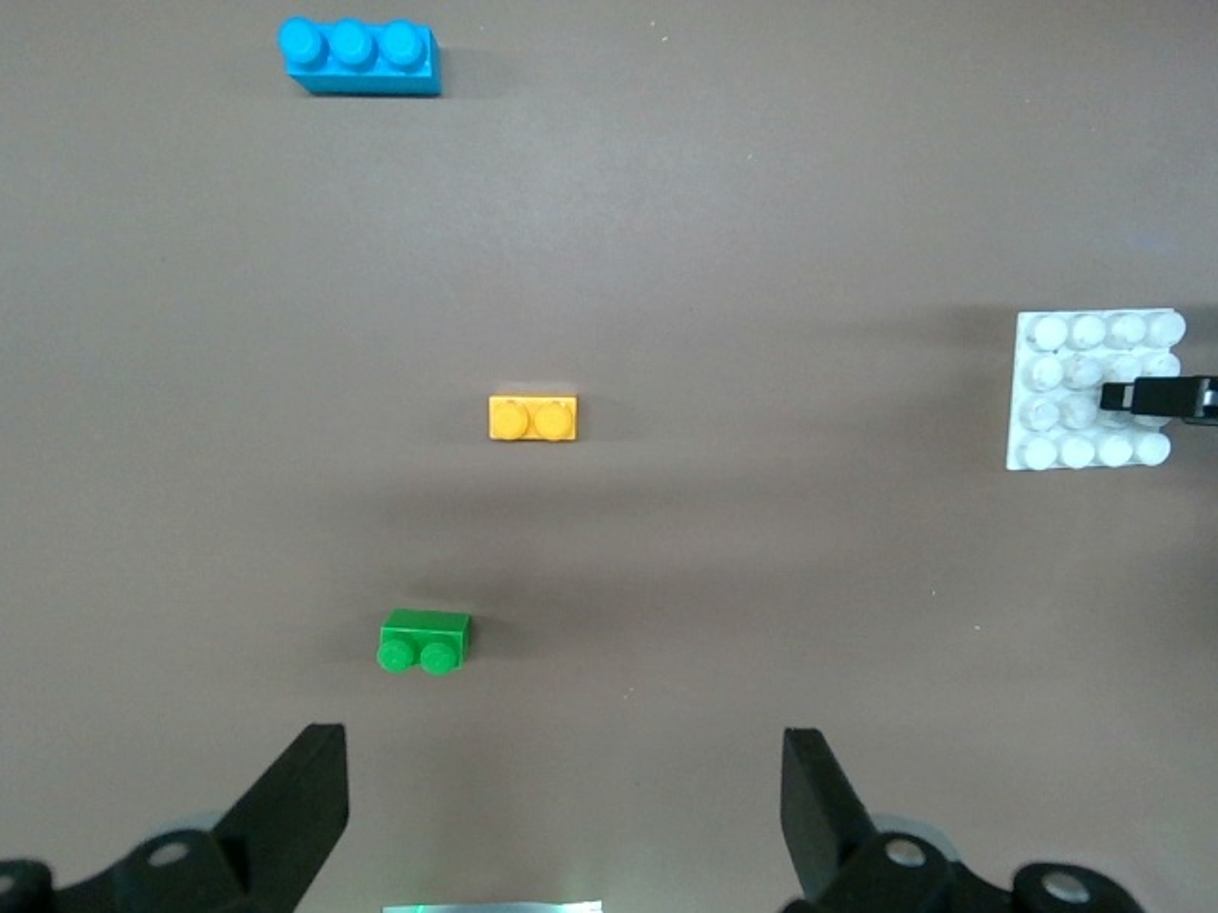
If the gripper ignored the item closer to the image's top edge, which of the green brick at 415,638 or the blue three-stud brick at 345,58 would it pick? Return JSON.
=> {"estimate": "the green brick"}
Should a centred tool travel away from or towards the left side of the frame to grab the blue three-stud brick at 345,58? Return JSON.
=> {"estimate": "towards"}
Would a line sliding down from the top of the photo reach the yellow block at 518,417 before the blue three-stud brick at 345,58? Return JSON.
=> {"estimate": "no"}
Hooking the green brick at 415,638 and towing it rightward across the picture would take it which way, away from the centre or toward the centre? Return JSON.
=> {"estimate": "toward the centre"}
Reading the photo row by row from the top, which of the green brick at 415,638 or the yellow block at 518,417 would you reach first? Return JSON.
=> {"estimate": "the yellow block"}
